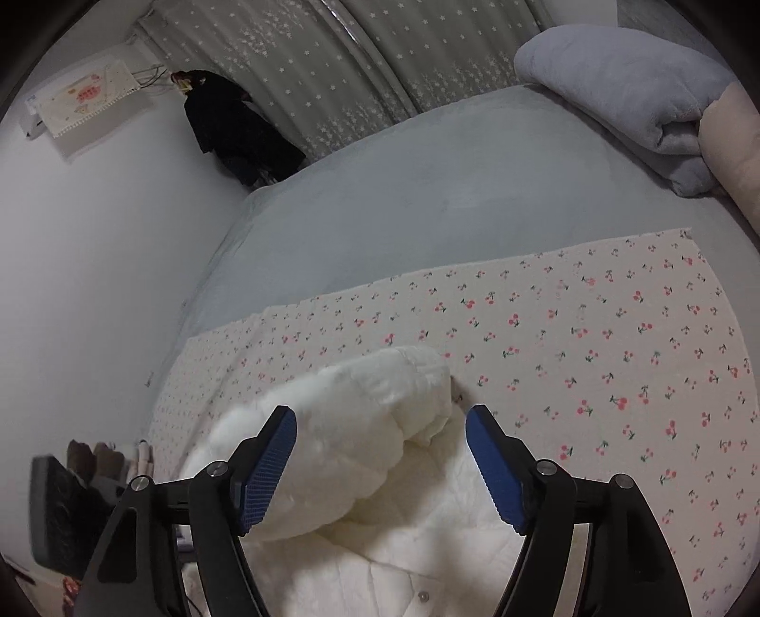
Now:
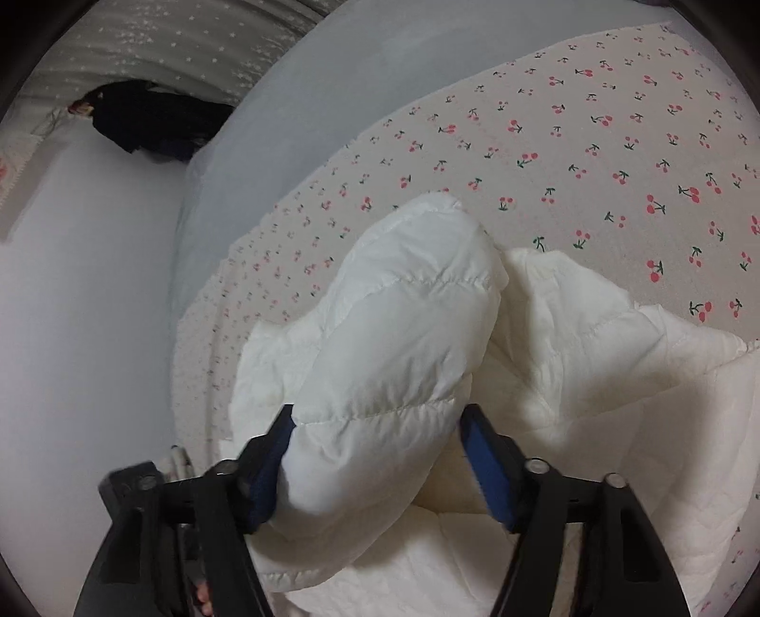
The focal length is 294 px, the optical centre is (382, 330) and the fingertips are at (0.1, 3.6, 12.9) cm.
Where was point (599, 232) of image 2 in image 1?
[534, 419]
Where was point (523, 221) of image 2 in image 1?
[488, 398]
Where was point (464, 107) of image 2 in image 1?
[487, 288]
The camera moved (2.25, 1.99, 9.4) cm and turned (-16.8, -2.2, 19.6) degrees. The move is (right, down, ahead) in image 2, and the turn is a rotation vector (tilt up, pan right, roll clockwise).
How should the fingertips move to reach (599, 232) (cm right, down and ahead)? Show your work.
Same point in image 1: (534, 419)
Lens distortion: too large to triangulate
Depth: about 13.3 cm
Right of the camera: about 12.9 cm
Down from the camera: about -5.8 cm
From the fingertips = (right, down, depth) - fingertips = (12.9, -5.8, 13.3) - (0.1, 3.6, 12.9) = (12.8, -9.4, 0.4) cm
Is that point where the fingertips would close? no
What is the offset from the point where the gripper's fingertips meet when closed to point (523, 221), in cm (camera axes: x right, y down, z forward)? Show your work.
Same point in image 1: (488, 398)
Lens distortion: too large to triangulate
Depth: about 16.6 cm
Right of the camera: about 9.1 cm
Down from the camera: about -7.0 cm
From the fingertips = (right, down, depth) - fingertips = (9.1, -7.0, 16.6) - (0.1, 3.6, 12.9) = (9.0, -10.6, 3.7) cm
Is that point where the fingertips would close? no
